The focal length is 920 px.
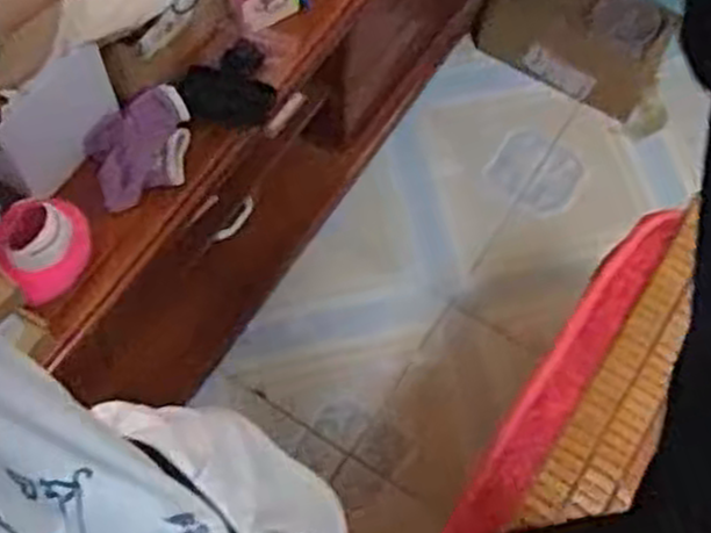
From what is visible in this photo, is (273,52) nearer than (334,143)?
Yes

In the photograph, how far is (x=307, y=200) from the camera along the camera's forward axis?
139.4 cm

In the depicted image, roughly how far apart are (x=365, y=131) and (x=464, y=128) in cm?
25.9

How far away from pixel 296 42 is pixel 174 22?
0.501ft

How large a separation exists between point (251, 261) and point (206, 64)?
43.9cm

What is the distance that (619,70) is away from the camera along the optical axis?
160.3 centimetres

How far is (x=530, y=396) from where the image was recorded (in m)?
0.950

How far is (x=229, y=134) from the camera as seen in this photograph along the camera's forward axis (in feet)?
3.165

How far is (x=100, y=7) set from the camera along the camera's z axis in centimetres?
82.4

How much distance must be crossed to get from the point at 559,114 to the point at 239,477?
4.095 ft

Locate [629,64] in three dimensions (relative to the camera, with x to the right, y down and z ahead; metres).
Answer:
(0.463, -0.343, 1.593)

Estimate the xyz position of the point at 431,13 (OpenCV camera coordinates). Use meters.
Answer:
(0.123, -0.413, 1.504)

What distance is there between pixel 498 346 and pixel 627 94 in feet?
1.770

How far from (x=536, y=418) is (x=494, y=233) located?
69.1 centimetres

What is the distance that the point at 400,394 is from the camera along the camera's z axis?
1.408 m

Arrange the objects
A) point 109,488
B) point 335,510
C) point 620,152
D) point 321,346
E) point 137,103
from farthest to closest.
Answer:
1. point 620,152
2. point 321,346
3. point 137,103
4. point 335,510
5. point 109,488

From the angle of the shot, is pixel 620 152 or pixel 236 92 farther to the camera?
pixel 620 152

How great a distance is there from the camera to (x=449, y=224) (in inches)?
62.63

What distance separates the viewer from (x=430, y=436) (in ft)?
4.462

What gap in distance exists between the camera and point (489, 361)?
138.6 centimetres

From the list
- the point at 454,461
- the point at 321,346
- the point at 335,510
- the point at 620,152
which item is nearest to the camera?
the point at 335,510

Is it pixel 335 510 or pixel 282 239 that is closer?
pixel 335 510

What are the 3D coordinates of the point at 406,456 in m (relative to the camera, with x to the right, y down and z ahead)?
(0.072, 0.275, 1.352)
